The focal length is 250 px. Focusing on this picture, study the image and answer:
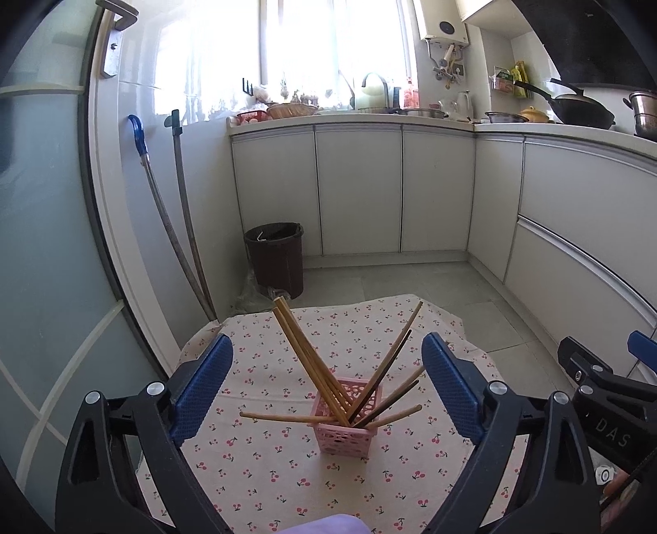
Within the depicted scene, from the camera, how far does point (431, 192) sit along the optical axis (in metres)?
1.141

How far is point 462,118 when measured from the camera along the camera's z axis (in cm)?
115.9

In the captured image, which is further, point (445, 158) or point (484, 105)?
point (484, 105)

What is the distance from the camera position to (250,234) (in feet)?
3.562

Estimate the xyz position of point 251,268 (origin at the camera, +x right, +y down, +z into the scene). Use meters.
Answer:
(-0.347, 0.005, 1.104)

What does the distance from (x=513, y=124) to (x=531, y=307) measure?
715 mm

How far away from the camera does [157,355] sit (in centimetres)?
38.5

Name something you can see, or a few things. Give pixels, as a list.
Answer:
- pink basket (345,427)

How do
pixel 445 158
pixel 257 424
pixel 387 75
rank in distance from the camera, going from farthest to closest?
pixel 387 75 > pixel 445 158 > pixel 257 424

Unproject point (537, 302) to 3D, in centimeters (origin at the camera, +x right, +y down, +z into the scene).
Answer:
(78.2, 13.0, 69.9)

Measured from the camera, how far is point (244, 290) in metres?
1.112

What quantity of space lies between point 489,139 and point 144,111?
131.6 cm

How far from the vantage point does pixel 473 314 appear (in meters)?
0.915

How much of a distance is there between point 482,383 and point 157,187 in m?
0.646

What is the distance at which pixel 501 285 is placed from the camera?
0.995 metres

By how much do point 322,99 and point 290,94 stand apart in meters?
0.224

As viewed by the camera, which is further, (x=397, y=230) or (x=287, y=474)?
(x=397, y=230)

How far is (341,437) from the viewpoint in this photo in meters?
0.246
